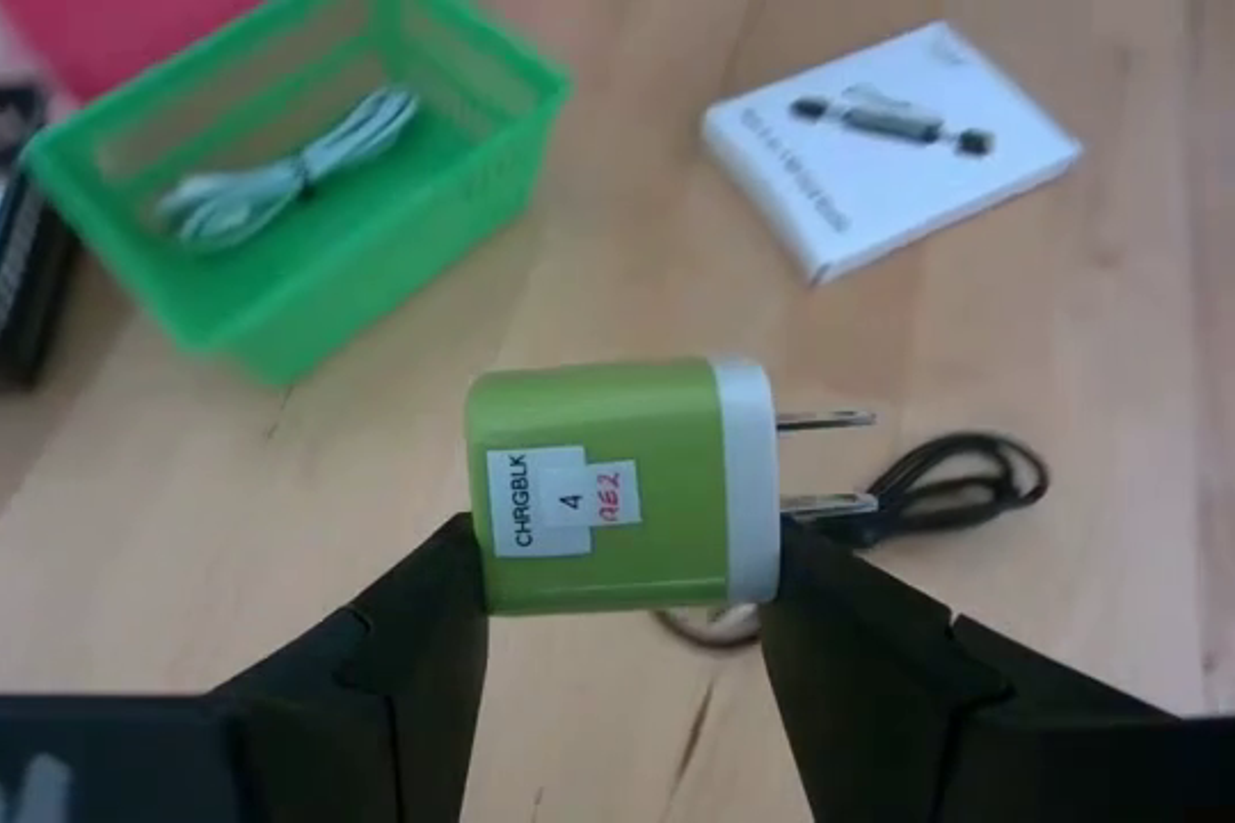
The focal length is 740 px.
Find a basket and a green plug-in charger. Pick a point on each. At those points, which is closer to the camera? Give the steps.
Basket: at (266, 305), depth ≈ 21.7 cm
Green plug-in charger: at (623, 449), depth ≈ 9.0 cm
Depths: 9.0 < 21.7
Answer: green plug-in charger
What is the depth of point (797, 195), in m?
0.277
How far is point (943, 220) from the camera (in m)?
0.279
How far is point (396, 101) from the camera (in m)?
0.301
